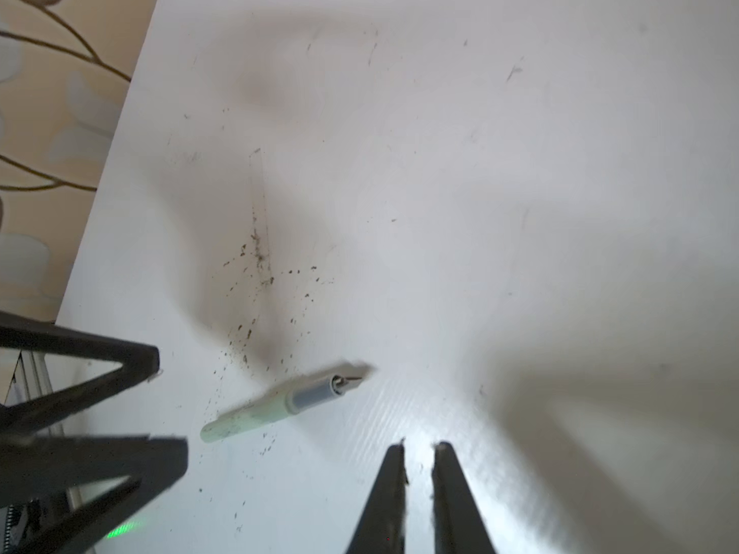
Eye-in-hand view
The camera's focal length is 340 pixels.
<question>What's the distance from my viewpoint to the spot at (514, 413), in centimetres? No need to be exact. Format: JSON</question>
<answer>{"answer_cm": 11}</answer>
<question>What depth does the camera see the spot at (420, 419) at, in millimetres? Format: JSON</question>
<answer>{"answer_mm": 131}</answer>
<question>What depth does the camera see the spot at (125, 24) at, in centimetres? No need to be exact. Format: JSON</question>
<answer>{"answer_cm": 47}</answer>
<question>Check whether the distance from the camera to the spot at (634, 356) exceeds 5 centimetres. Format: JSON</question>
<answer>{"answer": true}</answer>
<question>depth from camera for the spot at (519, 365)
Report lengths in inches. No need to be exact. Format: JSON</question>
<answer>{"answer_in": 4}</answer>
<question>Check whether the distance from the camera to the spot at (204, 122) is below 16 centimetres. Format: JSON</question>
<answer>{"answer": false}</answer>
